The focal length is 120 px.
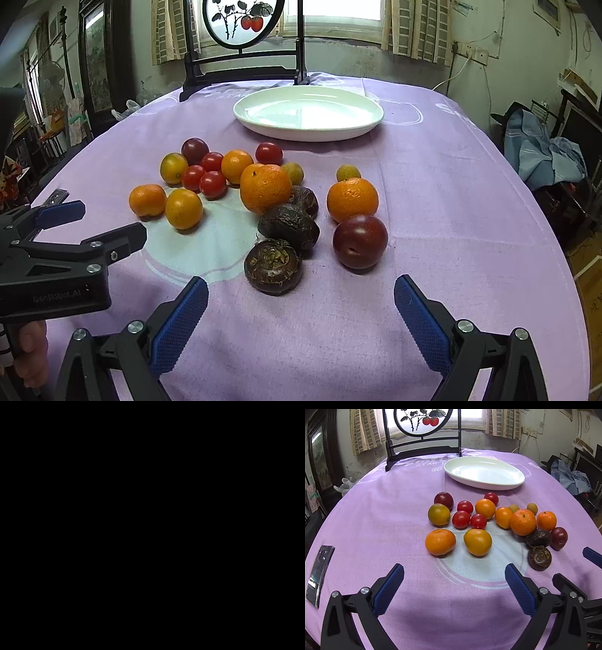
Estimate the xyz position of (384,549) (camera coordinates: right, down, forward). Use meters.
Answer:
(-0.120, 0.034, 0.185)

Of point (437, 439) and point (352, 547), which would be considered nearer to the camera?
point (352, 547)

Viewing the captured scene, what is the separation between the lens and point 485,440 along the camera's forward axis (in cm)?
91.7

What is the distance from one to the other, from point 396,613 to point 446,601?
69mm

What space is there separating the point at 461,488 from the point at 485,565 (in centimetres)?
20.8

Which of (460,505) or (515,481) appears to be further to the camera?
(515,481)

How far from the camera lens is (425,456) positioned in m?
0.523

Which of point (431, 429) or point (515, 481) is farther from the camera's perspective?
point (431, 429)

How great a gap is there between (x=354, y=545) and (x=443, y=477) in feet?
0.981

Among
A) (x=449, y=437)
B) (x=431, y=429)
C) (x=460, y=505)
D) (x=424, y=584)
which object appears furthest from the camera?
(x=449, y=437)

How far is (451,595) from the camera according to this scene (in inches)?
5.41

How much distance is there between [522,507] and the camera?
256 mm

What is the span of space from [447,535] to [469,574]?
0.201ft

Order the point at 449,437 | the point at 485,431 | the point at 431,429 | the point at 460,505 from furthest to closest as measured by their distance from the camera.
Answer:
the point at 485,431 → the point at 449,437 → the point at 431,429 → the point at 460,505

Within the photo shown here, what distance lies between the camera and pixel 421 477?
0.356 metres

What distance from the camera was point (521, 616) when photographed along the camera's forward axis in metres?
0.108

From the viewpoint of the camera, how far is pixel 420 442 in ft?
1.453

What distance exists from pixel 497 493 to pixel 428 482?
0.190m

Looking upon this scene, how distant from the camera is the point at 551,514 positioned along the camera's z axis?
182 mm

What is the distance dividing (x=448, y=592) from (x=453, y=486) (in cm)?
25.7

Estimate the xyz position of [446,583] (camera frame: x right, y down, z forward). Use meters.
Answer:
(-0.010, 0.070, 0.148)

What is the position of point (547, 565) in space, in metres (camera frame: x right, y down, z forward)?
(0.140, 0.054, 0.139)

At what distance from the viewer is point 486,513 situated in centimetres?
21.1
